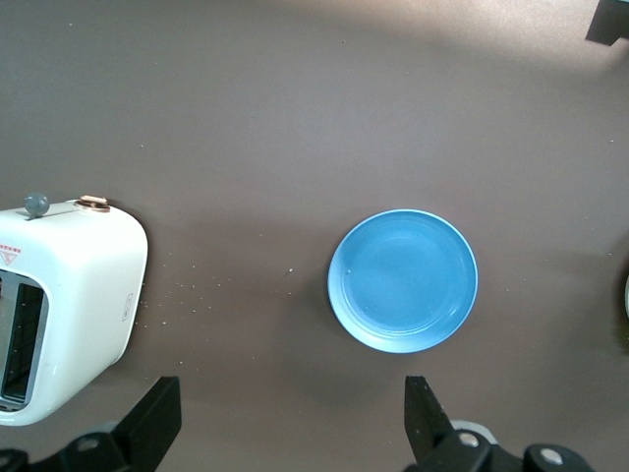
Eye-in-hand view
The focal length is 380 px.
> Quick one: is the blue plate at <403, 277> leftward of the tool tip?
No.
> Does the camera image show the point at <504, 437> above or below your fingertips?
Below.
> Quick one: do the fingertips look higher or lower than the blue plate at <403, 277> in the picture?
Lower.
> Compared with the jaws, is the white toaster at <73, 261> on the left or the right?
left
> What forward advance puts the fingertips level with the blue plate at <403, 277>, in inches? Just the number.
14.3
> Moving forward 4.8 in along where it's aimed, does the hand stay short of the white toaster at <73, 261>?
Yes.
